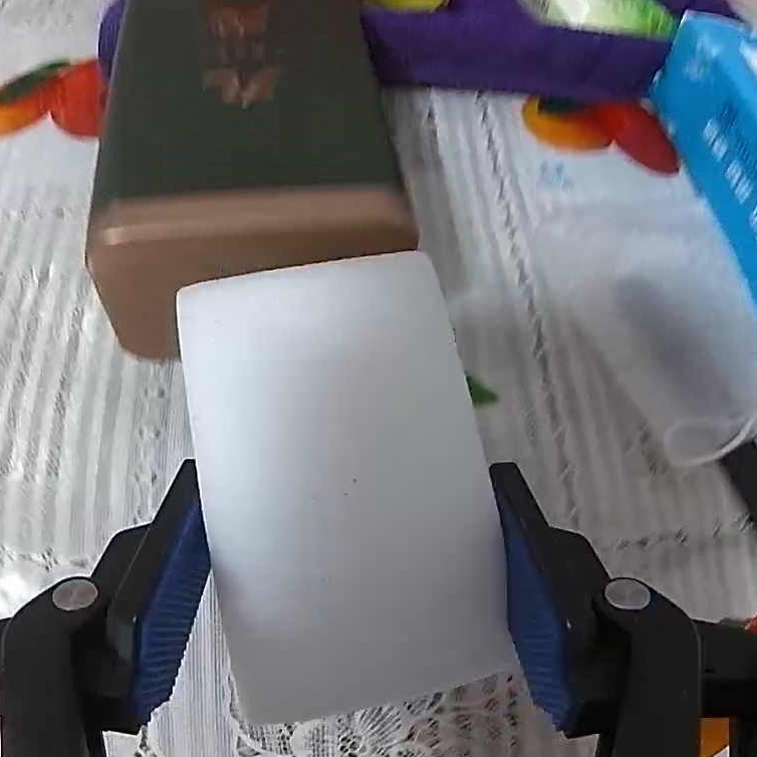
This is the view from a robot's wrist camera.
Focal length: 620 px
How wide does the hand have to open to take the white foam block? Round it. Don't use digits.
five centimetres

Distance of the white foam block from the lens? Round it. Don't use digits.
ten centimetres

